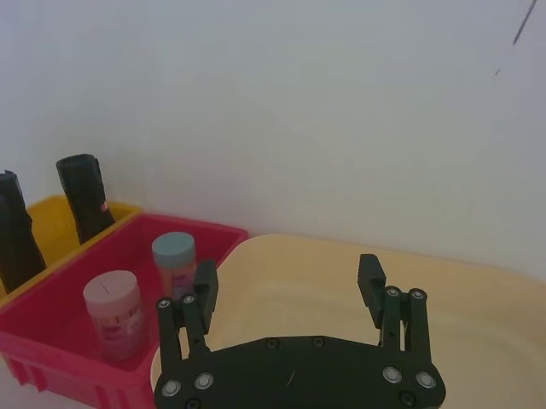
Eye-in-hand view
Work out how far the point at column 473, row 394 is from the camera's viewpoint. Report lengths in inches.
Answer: I'd estimate 12.6 inches.
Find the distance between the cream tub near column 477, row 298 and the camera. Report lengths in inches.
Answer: Somewhere near 14.9 inches.
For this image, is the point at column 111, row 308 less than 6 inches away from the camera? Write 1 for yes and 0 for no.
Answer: 0
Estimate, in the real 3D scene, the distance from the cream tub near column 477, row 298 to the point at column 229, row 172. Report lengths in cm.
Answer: Somewhere around 33.2 centimetres.
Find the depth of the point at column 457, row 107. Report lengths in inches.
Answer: Around 12.2 inches.
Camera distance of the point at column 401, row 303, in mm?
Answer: It's roughly 146 millimetres from the lens.
